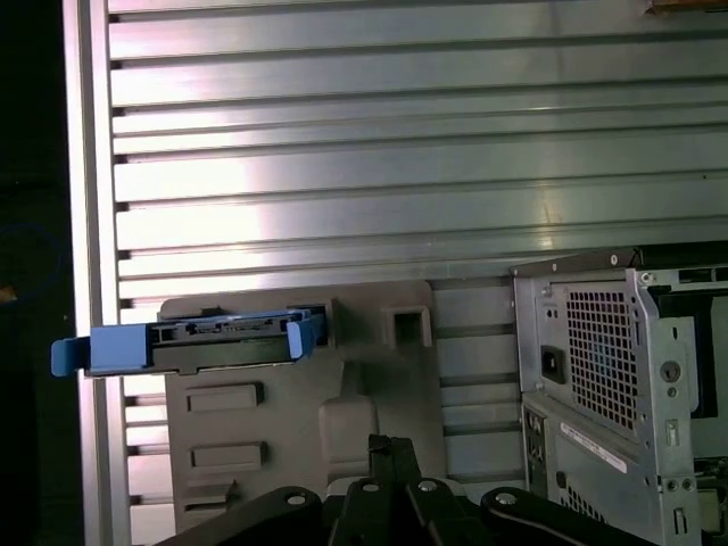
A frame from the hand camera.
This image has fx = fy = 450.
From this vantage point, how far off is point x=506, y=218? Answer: Approx. 372mm
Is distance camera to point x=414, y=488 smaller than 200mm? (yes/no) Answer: Yes
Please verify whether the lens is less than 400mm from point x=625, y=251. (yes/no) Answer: Yes
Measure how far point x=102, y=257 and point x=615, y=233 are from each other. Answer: Approx. 425mm
